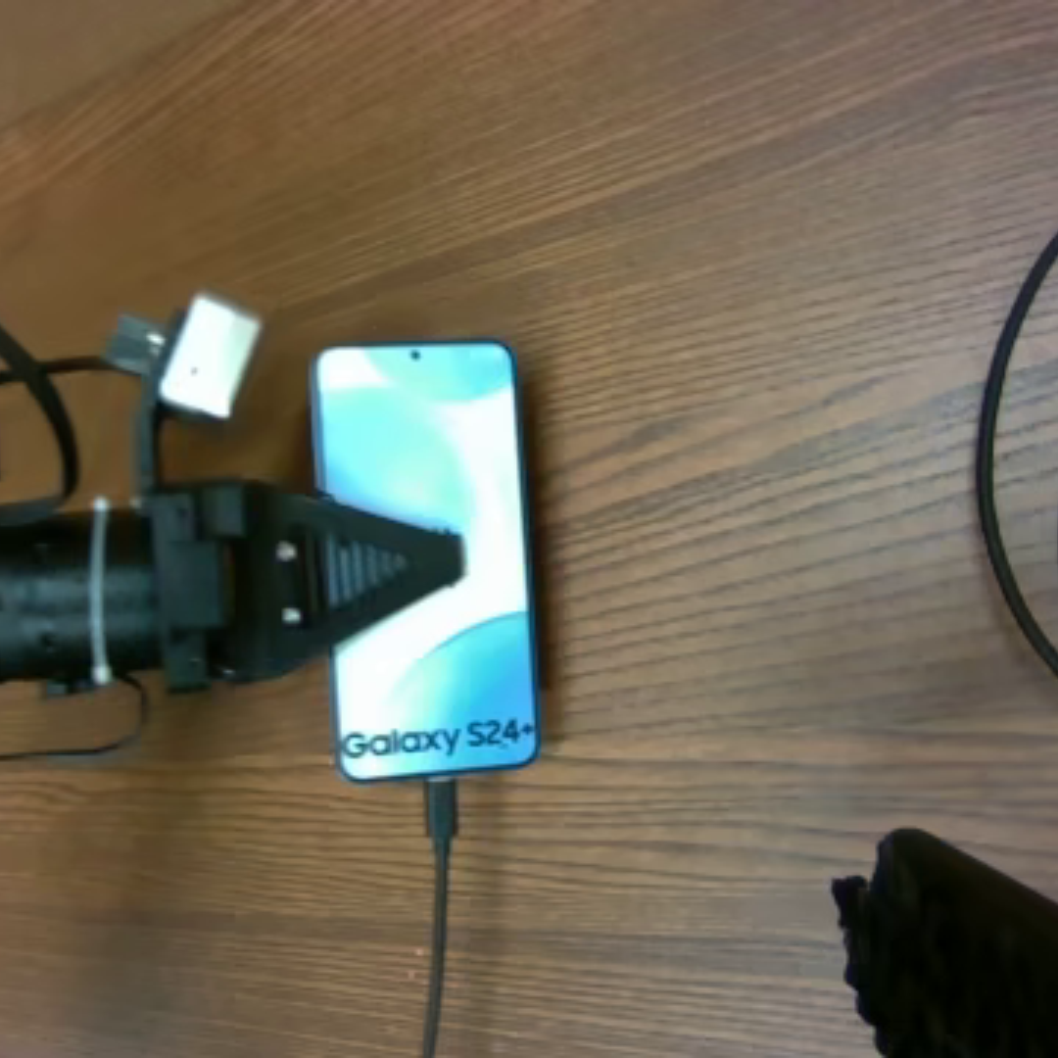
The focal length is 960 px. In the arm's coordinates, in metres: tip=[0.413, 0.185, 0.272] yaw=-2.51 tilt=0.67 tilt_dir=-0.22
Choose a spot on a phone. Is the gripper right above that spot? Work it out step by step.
Phone: pixel (412, 398)
Going straight down, the gripper lands at: (781, 665)
Error right in the image: about -0.123 m
Error up in the image: about 0.098 m
Image right, in the arm's axes = (cos(yaw), sin(yaw)) = (cos(-2.51), sin(-2.51)) = (-0.807, -0.590)
Image up, in the arm's axes = (-sin(yaw), cos(yaw)) = (0.590, -0.807)
Move = error right * image right + error up * image up = -0.123 * (-0.807, -0.590) + 0.098 * (0.590, -0.807) = (0.157, -0.007) m
New position = tip + move = (0.413, 0.185) + (0.157, -0.007) = (0.570, 0.178) m
Distance to move = sqrt(0.157^2 + (-0.007)^2) = 0.157 m
Lined up (within 0.02 m)? 0.157 >= 0.02, so no
